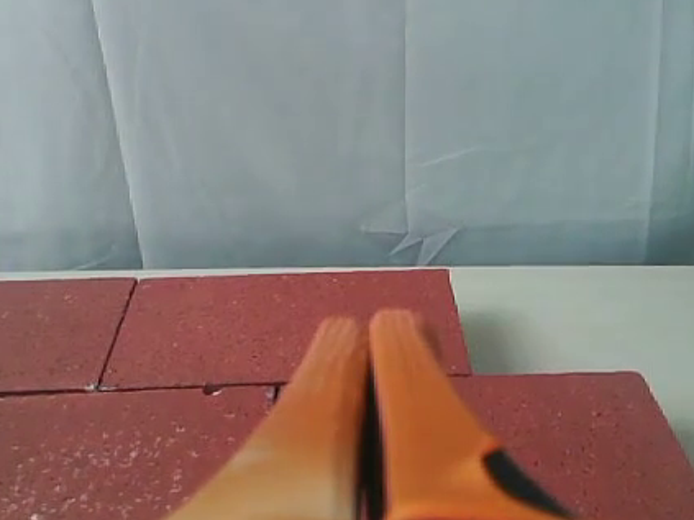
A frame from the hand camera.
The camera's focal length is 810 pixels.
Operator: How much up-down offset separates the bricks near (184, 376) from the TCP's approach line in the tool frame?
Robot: About 0.238 m down.
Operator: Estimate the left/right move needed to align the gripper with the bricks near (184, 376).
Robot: 0.118 m left or so.
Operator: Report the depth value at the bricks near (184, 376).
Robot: 0.519 m.
